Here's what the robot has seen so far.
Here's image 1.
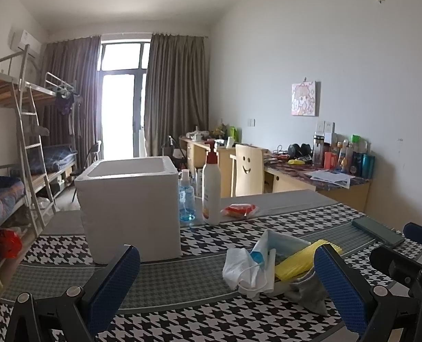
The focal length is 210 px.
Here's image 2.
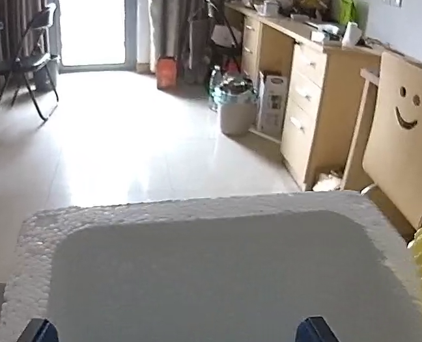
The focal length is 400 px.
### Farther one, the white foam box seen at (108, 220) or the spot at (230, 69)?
The spot at (230, 69).

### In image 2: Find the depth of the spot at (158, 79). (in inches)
124.8 in.

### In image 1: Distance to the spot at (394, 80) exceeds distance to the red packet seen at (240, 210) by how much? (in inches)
11.0 in.

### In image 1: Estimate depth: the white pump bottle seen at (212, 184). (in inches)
18.9 in.

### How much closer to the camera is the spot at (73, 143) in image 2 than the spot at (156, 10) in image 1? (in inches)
25.1 in.

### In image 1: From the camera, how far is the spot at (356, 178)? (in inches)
39.7 in.

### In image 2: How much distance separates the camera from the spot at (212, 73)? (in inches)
110.5 in.

